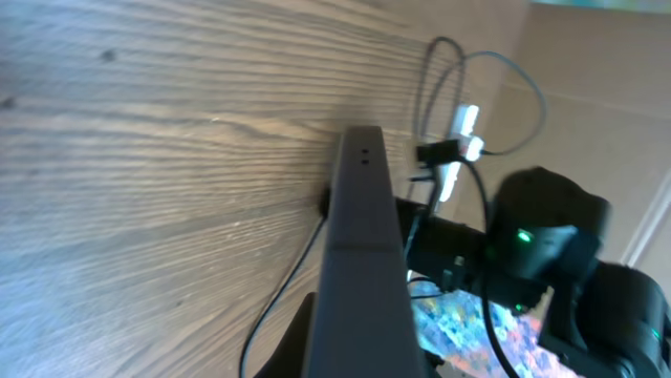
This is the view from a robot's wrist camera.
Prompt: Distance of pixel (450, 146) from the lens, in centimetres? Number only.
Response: 32.3

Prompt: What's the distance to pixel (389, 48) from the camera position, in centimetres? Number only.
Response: 36.3

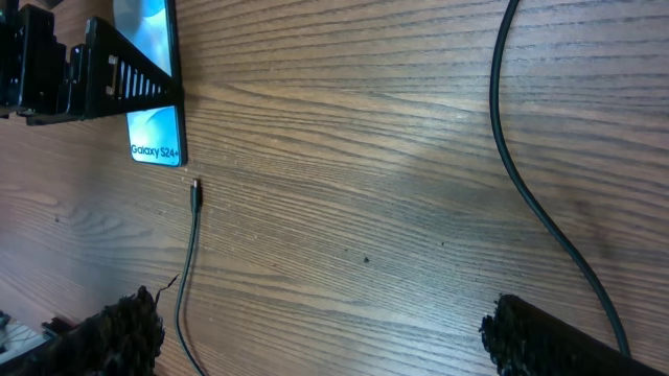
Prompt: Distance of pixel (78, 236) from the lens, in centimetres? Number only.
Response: 45.2

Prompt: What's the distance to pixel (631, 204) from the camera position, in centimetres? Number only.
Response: 18.5

